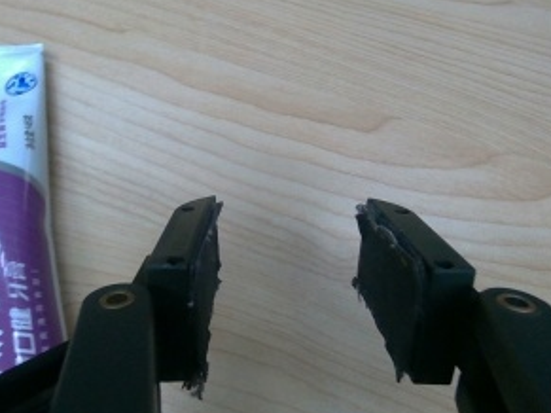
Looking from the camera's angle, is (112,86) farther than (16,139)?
Yes

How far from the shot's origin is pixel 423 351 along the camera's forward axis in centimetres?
7.5

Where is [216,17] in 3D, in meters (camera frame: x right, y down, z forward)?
(-0.029, -0.093, 0.204)

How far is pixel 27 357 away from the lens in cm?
11.5

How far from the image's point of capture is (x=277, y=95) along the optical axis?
193 mm

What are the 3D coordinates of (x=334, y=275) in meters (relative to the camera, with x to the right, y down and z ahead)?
(0.023, 0.028, 0.167)

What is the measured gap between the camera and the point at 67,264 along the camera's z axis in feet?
0.50

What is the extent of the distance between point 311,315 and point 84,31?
0.544 ft

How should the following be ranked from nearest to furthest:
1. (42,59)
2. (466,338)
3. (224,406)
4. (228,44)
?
(466,338)
(224,406)
(42,59)
(228,44)

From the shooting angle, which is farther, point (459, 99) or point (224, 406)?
point (459, 99)

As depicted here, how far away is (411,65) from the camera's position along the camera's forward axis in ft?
0.69

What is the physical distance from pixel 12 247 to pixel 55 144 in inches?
2.27

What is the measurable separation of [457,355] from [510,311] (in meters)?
0.01

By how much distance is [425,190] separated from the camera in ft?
0.61

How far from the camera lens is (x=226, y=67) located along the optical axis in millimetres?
194

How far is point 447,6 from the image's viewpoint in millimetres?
228

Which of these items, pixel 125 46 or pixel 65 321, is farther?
pixel 125 46

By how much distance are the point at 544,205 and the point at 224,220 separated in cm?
14.4

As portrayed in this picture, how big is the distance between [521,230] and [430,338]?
139 millimetres

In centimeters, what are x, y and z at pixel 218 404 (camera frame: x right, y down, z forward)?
(-2.0, 7.0, 14.4)

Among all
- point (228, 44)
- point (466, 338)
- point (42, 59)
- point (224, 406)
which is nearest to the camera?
point (466, 338)

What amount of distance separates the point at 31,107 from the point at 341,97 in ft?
0.44

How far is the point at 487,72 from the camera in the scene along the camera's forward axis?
0.21m
